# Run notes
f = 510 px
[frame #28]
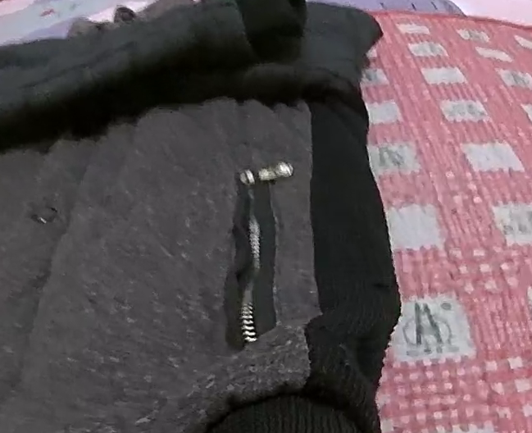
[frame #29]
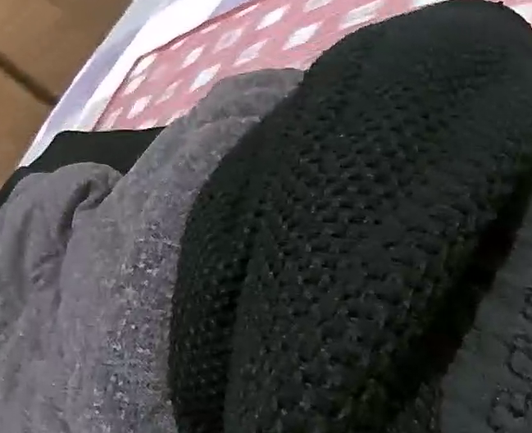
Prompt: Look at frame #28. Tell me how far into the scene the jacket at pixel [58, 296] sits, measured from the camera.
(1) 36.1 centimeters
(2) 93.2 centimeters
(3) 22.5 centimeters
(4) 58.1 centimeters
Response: 3

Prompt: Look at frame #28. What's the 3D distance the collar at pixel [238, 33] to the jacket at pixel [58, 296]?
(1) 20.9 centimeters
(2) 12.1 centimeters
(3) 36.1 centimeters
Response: 1

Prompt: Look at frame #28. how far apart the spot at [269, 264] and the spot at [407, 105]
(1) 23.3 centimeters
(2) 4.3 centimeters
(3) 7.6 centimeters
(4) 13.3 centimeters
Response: 1

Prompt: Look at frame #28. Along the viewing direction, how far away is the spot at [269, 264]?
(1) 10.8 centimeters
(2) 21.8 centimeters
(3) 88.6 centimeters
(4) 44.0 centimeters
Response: 2

